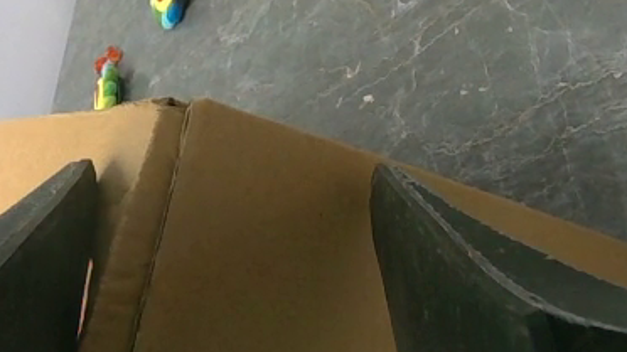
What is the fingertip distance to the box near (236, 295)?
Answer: 27 mm.
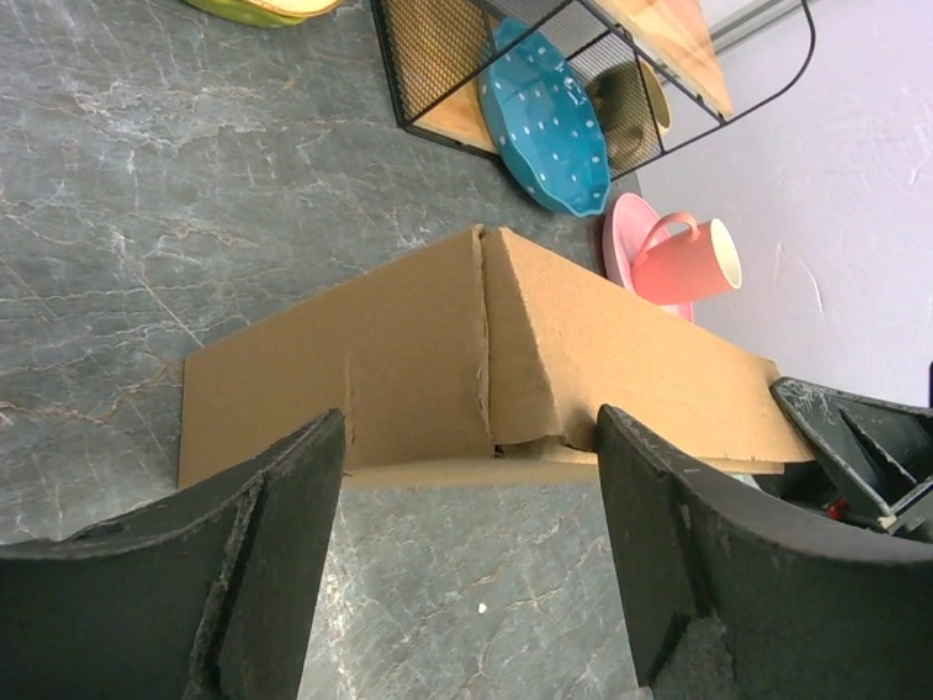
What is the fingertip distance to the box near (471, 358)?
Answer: 17 mm.
